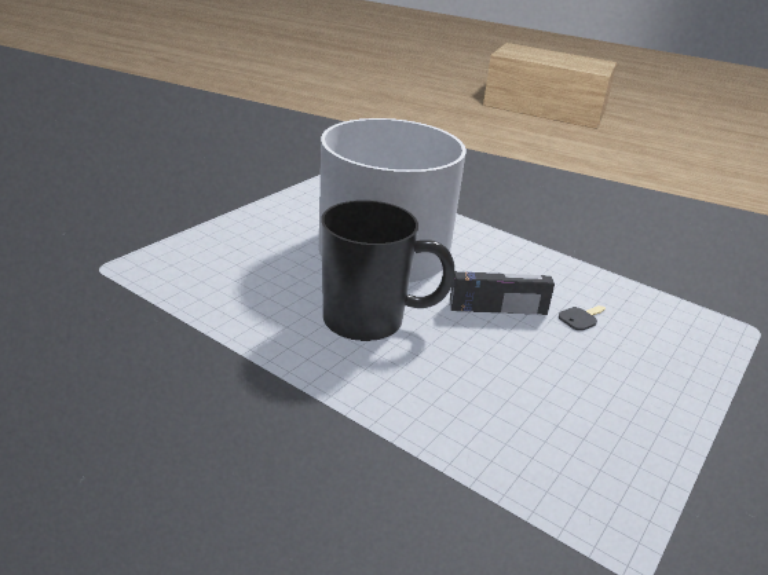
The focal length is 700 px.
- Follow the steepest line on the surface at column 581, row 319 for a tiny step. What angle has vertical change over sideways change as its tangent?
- roughly 1 deg
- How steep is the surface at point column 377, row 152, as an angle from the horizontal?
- roughly 90 deg
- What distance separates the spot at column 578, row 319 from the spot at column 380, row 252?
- roughly 0.200 m
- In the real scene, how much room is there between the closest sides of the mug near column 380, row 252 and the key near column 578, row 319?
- roughly 0.110 m
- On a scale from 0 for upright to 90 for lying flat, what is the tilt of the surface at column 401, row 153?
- roughly 0 deg
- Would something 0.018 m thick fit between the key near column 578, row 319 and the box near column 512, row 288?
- no
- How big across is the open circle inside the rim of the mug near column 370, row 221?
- roughly 0.071 m
